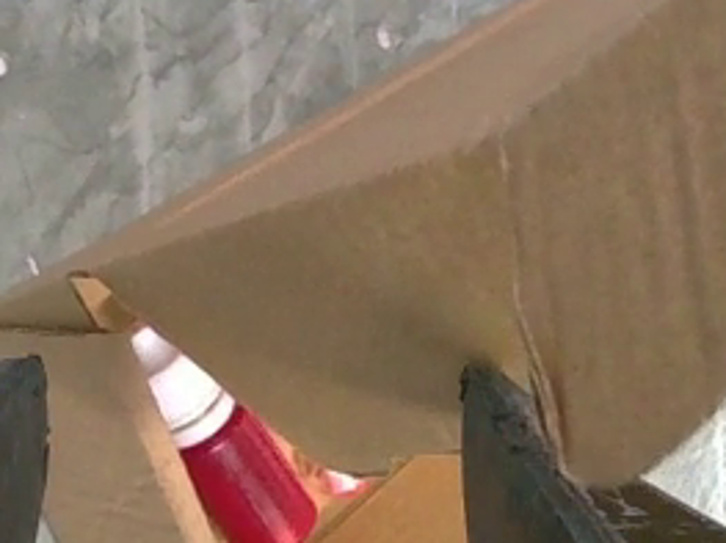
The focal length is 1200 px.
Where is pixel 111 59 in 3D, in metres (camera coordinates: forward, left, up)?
(0.247, 0.053, 0.045)

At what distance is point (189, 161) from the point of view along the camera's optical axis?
260mm

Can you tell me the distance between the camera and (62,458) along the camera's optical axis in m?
0.216

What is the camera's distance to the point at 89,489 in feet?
0.700

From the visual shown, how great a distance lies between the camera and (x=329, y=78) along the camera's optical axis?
0.290 metres

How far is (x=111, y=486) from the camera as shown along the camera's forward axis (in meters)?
0.207

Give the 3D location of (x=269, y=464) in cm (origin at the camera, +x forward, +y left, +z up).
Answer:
(25.0, 2.0, -4.0)

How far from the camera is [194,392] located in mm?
237

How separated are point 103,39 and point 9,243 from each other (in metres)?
0.048

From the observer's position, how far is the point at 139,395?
0.625ft

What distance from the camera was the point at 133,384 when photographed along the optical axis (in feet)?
0.623

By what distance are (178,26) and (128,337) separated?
0.096m

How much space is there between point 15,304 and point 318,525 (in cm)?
10.6

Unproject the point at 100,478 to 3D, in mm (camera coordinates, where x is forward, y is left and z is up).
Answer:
(209, 46, -36)

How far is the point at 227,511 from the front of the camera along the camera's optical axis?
0.248 metres
